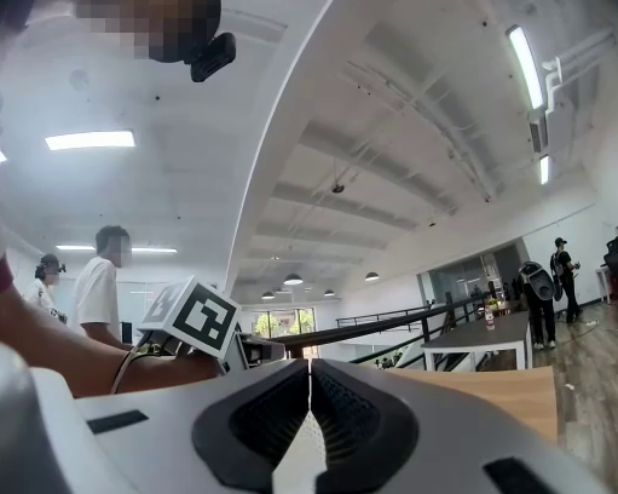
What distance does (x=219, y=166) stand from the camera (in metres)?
2.976

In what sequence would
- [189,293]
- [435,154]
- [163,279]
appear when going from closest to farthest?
[189,293], [435,154], [163,279]

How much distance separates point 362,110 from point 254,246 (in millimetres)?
4629

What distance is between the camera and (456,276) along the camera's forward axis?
5.102 meters

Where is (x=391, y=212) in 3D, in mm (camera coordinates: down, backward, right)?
(-1045, -5149, 2396)

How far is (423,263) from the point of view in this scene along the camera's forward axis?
5.554 metres

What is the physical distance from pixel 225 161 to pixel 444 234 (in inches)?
247.16

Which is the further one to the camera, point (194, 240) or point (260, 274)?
point (260, 274)

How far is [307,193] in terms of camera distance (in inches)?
159.47

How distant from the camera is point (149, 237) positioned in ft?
14.725

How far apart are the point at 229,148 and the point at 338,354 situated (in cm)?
785.2

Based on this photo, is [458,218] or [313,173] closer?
[313,173]

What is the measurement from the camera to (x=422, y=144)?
283.4cm

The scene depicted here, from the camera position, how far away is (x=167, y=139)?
2.251 meters

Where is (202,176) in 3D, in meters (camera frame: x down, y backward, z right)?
(-1.353, -3.097, -1.959)

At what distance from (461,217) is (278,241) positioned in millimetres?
5772

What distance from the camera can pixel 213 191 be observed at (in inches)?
138.63

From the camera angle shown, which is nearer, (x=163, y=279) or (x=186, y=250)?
(x=163, y=279)

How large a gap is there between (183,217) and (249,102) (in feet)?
10.772

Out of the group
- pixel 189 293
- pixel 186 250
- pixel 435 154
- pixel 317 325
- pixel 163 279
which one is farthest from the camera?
pixel 317 325

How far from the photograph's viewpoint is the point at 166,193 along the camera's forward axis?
3.248 meters

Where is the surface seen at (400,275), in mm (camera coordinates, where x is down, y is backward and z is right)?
(973, -6175, 3322)

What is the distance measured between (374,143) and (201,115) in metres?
2.657
